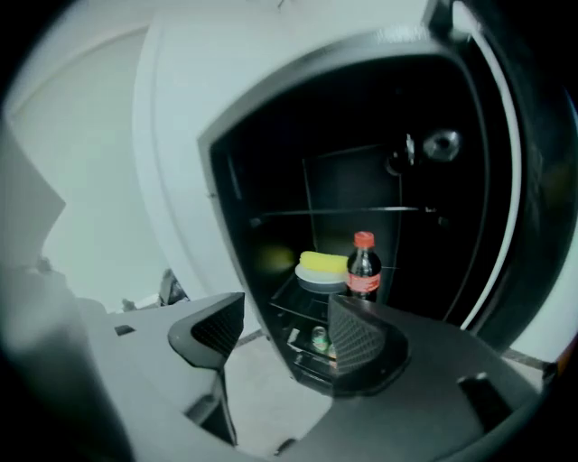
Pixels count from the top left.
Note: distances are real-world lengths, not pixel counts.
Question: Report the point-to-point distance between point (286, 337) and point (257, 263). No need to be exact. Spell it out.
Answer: Twelve inches

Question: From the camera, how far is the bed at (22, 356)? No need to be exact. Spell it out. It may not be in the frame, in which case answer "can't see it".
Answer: can't see it

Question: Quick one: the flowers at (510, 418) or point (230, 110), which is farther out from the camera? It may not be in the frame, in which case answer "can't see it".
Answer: can't see it

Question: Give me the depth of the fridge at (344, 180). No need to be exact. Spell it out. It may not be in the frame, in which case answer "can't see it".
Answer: Fifteen inches

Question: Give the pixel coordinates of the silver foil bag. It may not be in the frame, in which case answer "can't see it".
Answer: can't see it

